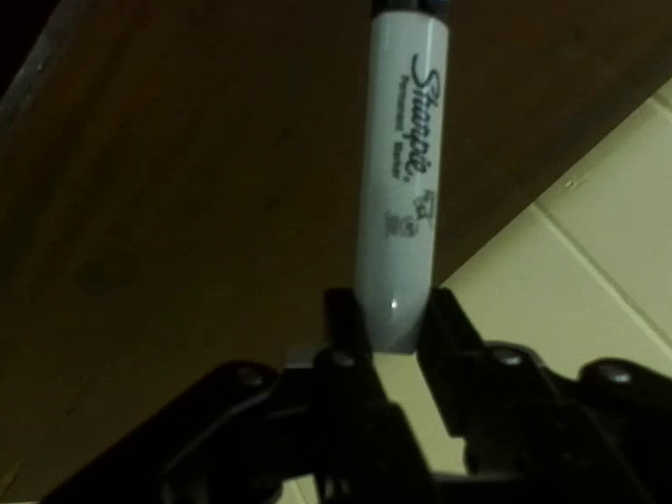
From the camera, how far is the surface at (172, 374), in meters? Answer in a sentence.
Looking through the camera, the surface at (172, 374) is about 0.330 meters away.
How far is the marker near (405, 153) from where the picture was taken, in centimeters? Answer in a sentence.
The marker near (405, 153) has a depth from the camera of 15.8 centimeters.
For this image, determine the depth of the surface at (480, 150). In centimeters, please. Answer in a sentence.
The surface at (480, 150) is at a depth of 31.5 centimeters.
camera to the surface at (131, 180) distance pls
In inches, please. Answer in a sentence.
The distance between the lens and the surface at (131, 180) is 8.8 inches.
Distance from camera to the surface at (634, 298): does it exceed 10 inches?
Yes.
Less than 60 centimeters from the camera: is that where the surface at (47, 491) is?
Yes.
